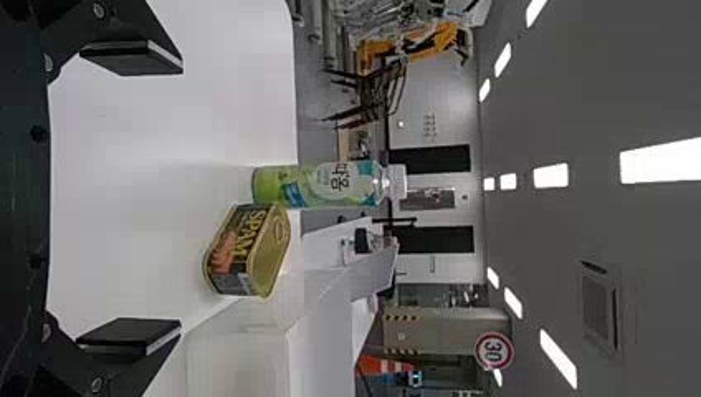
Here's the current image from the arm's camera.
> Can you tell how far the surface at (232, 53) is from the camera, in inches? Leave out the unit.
16
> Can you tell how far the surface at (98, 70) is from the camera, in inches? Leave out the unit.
9
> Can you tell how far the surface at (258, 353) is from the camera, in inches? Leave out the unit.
11
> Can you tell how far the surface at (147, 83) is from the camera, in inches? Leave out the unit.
10
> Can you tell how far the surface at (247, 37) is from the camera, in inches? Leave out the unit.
17
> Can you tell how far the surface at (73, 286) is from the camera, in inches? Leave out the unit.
8
